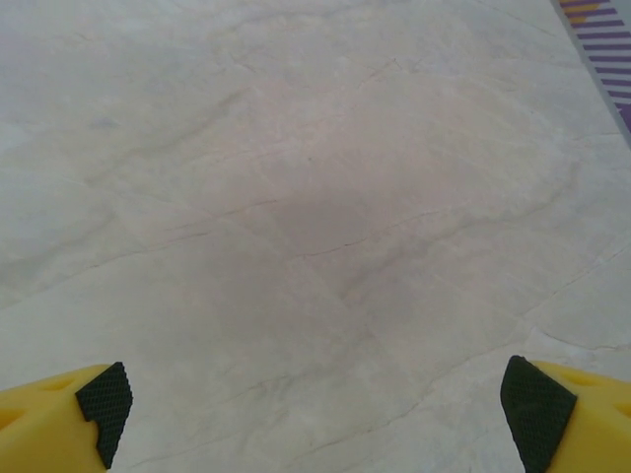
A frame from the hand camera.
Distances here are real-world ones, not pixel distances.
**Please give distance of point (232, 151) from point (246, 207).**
34 mm

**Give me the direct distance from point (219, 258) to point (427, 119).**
148 mm

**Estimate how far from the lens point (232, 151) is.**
It's 209 mm away.

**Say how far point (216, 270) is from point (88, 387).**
About 110 mm, straight-line.

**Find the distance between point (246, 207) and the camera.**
About 200 mm from the camera.

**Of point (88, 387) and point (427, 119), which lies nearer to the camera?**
Going with point (88, 387).

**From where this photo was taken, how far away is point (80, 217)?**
Close to 186 mm.

